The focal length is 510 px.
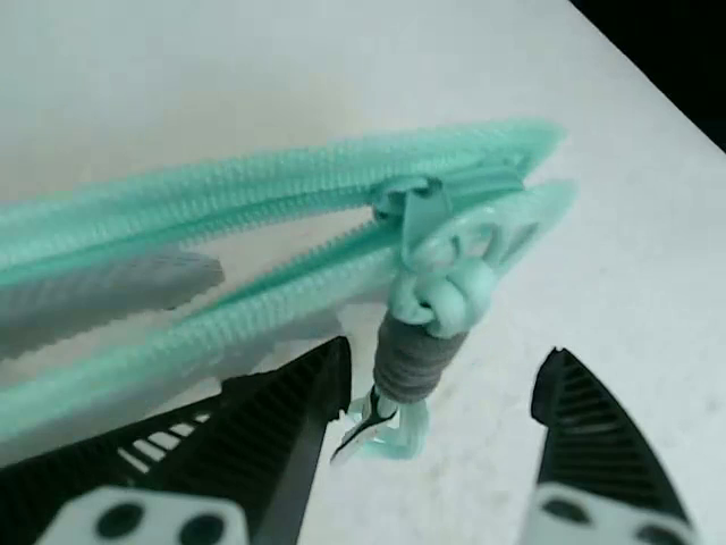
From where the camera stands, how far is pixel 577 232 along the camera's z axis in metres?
0.33

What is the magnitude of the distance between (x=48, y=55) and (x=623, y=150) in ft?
1.18

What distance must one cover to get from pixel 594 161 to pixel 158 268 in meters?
0.28

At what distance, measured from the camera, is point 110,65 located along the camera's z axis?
0.30 meters

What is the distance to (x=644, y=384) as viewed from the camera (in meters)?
0.31

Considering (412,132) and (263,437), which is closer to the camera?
(263,437)

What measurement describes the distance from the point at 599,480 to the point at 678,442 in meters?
0.27

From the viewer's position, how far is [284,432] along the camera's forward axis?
0.10m

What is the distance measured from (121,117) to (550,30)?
28.5 cm

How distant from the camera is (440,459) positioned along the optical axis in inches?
11.07

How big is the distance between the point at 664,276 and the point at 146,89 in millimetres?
337

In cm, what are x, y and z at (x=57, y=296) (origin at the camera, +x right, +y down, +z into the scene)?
(-16.2, 1.2, 26.2)

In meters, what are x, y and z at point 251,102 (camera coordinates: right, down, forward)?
(-0.074, -0.102, 0.307)

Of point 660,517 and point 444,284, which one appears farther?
point 444,284

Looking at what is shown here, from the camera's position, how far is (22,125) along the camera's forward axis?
0.924ft

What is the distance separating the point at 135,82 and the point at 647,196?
1.074 ft

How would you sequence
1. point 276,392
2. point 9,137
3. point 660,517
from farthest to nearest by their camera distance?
1. point 9,137
2. point 276,392
3. point 660,517

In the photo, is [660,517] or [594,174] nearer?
[660,517]

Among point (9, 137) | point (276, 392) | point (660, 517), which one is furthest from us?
point (9, 137)

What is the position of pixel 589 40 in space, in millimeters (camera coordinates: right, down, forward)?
(150, -163, 360)

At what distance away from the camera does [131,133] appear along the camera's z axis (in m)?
0.29

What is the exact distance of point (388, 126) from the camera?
319 millimetres

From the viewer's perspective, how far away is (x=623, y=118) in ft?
1.15
